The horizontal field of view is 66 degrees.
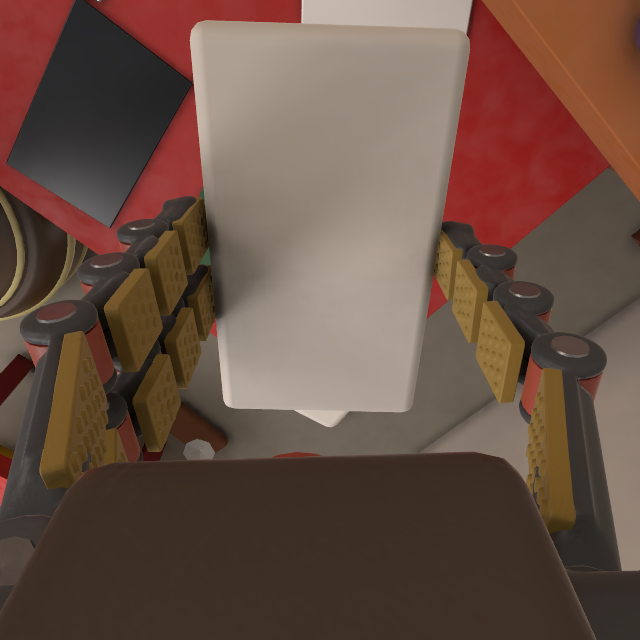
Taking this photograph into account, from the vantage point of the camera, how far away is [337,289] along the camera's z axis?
0.175 meters

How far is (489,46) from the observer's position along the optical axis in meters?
0.544

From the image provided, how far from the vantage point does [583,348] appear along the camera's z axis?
10.5cm

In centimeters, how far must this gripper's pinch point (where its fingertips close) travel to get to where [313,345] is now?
3.3

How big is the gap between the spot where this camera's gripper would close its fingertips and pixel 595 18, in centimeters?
38.5

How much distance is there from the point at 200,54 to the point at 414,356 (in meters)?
0.124

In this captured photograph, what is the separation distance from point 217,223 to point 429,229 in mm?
70

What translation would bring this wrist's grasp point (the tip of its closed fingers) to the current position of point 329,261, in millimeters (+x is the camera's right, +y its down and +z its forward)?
(3, -3, 2)

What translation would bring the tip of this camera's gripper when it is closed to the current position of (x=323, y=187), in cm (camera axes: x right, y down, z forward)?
(0.1, -2.5, -1.1)

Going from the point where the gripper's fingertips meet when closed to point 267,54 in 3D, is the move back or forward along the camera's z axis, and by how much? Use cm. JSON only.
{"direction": "back", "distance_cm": 3.0}

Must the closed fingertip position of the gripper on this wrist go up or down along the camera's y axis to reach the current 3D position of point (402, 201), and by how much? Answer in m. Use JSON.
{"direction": "up", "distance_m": 0.021}

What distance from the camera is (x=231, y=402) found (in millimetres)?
202

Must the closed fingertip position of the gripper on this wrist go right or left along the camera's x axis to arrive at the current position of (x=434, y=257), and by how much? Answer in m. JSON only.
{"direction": "right", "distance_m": 0.039}

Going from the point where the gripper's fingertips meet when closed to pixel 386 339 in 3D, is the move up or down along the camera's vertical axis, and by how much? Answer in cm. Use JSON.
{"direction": "down", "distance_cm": 2.4}

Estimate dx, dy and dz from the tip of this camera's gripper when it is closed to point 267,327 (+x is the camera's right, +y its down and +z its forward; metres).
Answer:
(-0.020, 0.020, 0.016)

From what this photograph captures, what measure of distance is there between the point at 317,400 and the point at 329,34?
12.9 cm

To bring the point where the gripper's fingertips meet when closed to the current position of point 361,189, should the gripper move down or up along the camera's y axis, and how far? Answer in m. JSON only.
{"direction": "up", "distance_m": 0.025}

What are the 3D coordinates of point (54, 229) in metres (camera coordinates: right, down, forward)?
(-0.553, -0.189, 1.028)

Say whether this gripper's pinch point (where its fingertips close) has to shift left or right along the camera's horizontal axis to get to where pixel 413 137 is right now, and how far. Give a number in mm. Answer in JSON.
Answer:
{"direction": "right", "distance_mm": 28}

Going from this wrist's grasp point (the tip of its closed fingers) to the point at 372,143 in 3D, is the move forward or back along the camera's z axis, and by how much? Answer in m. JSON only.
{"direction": "back", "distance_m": 0.018}
